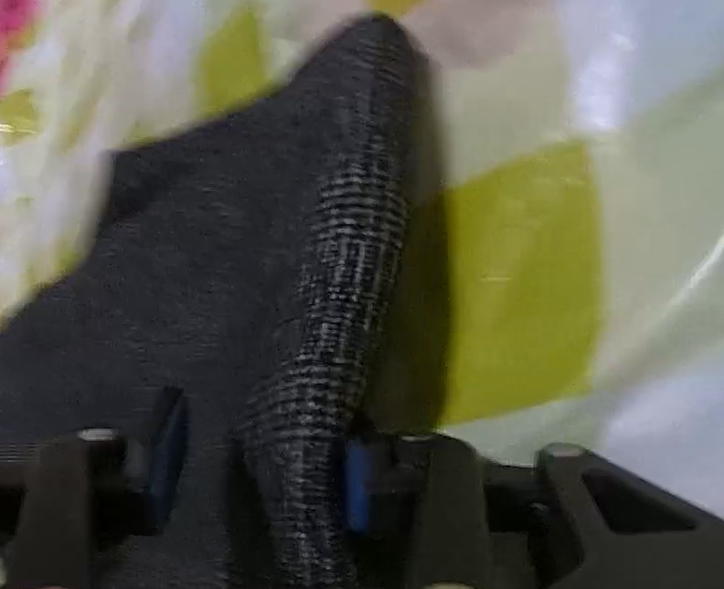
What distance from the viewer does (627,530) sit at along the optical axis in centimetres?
7.9

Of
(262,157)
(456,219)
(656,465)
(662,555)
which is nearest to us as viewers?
(662,555)

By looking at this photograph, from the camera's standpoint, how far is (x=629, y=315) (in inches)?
4.59

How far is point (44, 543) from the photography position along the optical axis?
63 millimetres

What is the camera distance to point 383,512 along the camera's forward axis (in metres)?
0.092

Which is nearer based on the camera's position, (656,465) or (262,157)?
(656,465)

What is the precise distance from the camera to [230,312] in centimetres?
17.2

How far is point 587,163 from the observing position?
129 millimetres

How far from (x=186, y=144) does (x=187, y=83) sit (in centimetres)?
9.0

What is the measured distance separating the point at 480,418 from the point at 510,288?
2.7 centimetres

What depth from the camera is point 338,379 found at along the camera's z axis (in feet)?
0.390

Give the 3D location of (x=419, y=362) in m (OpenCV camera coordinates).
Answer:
(0.012, 0.015, 0.147)

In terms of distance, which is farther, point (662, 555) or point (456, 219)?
point (456, 219)

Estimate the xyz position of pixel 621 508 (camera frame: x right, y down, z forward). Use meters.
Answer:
(0.035, 0.028, 0.083)

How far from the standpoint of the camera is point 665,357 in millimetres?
109

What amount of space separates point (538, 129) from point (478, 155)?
0.055 ft

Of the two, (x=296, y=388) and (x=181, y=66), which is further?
(x=181, y=66)

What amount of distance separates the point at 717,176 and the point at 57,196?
1.537ft

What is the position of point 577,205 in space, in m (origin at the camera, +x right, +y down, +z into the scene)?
(0.043, -0.017, 0.130)

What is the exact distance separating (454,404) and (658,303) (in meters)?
0.048

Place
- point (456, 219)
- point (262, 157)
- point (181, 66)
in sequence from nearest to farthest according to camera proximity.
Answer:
point (456, 219), point (262, 157), point (181, 66)

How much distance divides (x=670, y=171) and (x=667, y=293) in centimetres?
2.2

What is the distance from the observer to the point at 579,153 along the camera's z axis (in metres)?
0.131
